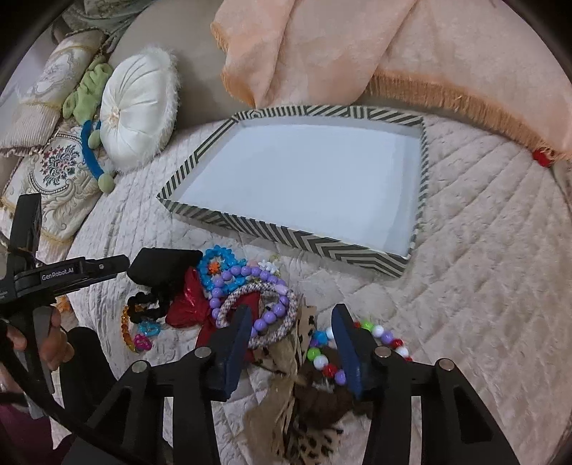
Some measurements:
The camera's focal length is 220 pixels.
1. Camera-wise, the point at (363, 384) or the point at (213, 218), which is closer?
point at (363, 384)
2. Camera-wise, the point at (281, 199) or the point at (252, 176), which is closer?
point at (281, 199)
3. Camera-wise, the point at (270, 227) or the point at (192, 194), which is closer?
point at (270, 227)
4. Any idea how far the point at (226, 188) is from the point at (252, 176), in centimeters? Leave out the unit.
4.1
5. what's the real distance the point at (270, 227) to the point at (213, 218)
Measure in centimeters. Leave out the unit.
8.3
